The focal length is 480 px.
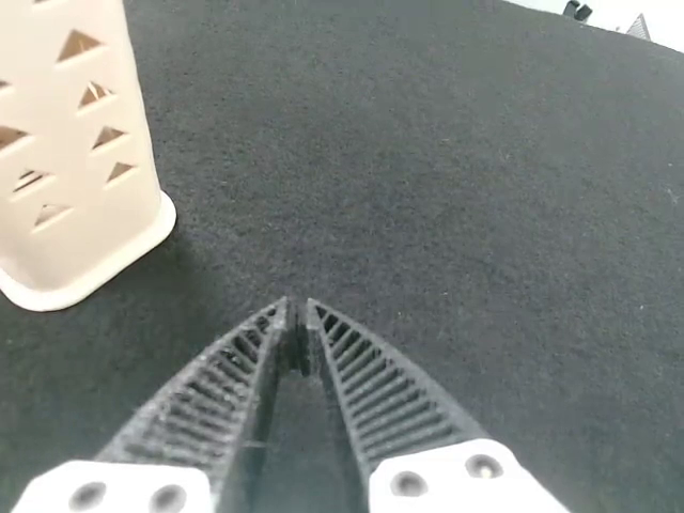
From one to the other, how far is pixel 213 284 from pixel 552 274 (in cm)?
14.9

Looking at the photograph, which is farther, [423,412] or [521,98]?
[521,98]

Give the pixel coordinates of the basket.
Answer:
(75, 159)

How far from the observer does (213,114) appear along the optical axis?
25.3cm

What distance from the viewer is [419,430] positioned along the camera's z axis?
0.09m

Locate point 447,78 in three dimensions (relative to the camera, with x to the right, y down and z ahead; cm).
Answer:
(6.7, -10.3, 29.3)

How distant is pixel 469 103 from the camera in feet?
0.93

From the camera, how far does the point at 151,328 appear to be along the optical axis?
0.18 m

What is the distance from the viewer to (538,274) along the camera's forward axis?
22.0cm

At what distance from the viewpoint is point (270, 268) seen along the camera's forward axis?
20.5 centimetres

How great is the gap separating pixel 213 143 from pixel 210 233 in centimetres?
5.5

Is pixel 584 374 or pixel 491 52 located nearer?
pixel 584 374

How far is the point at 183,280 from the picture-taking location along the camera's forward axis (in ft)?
0.65

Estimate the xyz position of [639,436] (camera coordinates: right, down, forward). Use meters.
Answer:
(0.114, 0.070, 0.183)

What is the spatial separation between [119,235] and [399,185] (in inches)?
5.07

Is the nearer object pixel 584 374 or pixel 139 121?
pixel 139 121

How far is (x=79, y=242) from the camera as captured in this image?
176 millimetres

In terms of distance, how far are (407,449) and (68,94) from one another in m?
0.13
